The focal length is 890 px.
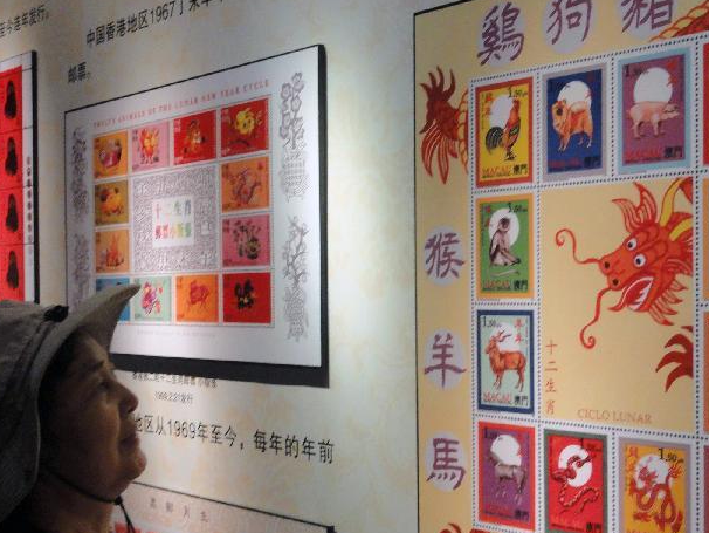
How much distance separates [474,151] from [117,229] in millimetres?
1264

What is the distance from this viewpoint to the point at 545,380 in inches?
56.7

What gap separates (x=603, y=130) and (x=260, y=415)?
1061mm

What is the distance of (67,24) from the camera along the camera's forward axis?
2726 mm

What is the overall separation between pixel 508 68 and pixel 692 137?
36 cm

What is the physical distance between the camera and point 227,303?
2.11 m

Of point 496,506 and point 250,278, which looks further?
point 250,278

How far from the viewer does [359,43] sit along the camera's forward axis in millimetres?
1820

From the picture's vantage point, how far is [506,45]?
1513 mm

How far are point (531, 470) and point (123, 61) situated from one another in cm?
164

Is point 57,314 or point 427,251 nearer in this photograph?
point 57,314

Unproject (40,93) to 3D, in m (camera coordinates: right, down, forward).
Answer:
(-0.96, -0.53, 2.85)

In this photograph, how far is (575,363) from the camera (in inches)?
55.1

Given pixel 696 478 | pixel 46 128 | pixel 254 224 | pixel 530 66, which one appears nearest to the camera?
pixel 696 478

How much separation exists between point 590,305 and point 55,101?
77.1 inches

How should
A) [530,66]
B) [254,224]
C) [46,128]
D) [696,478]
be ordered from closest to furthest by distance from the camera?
1. [696,478]
2. [530,66]
3. [254,224]
4. [46,128]

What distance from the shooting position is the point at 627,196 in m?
1.34

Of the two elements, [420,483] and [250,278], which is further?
[250,278]

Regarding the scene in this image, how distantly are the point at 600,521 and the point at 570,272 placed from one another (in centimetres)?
40

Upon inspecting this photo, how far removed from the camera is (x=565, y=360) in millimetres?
1413

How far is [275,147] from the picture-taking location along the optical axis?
1.98 metres

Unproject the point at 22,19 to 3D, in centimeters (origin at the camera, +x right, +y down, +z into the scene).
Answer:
(-104, -78, 294)

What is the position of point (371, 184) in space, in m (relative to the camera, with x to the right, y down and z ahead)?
(0.03, -0.16, 1.79)
